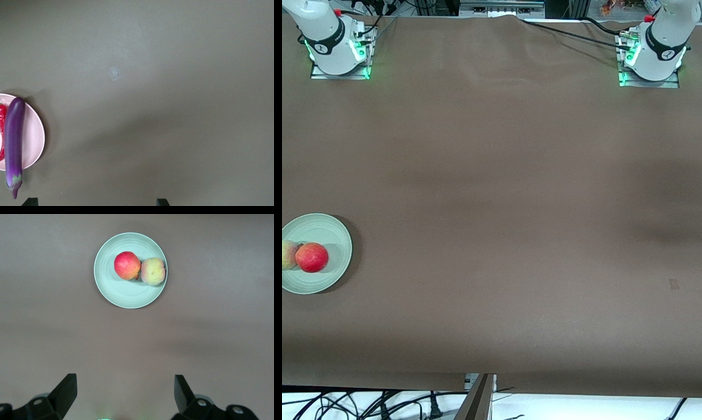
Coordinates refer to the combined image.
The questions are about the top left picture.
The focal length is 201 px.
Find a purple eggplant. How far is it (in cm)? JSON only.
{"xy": [14, 140], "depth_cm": 45.3}
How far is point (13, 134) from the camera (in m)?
0.450
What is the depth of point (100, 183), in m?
0.537
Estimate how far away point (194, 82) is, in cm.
45.7
